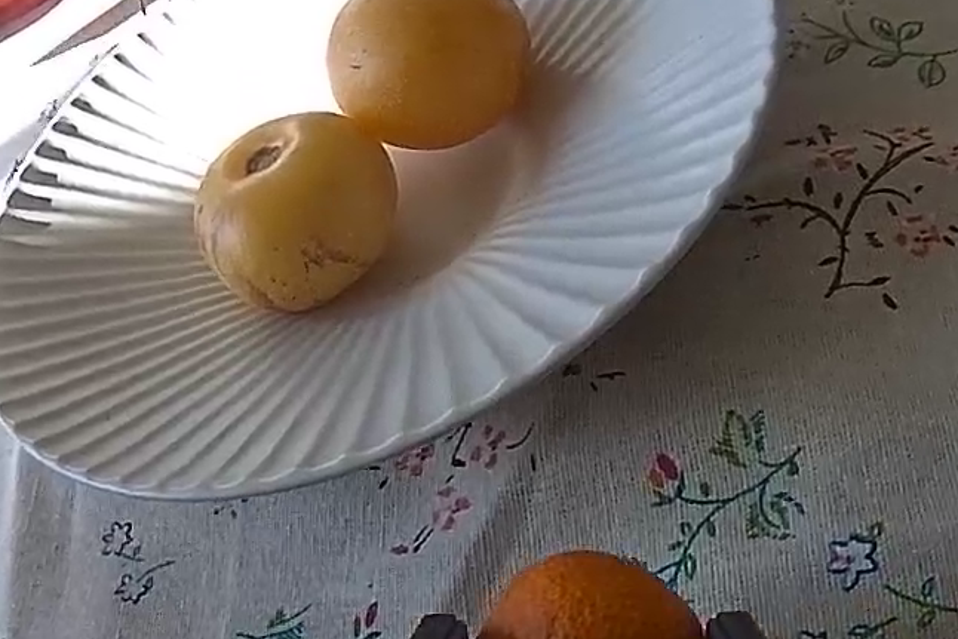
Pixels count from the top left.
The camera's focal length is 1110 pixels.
<question>How far off is the white ridged plate from whoever took this picture?</question>
<answer>approximately 242 mm</answer>
<question>I'd like the distance from the camera to the big yellow fruit at pixel [300, 197].</question>
<answer>approximately 235 mm</answer>
<question>With the gripper opened to 110 mm, will the big yellow fruit at pixel [300, 197] fit between the fingers?</question>
<answer>yes</answer>
